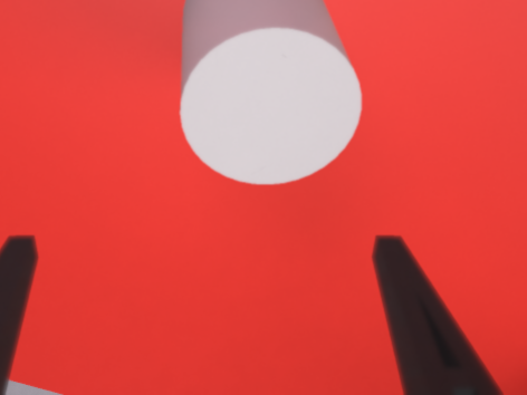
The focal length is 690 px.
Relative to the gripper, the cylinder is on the right.
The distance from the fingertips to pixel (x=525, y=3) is 14.5 centimeters.
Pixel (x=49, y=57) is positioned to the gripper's left.
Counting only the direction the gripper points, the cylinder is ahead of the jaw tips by 5.6 centimeters.
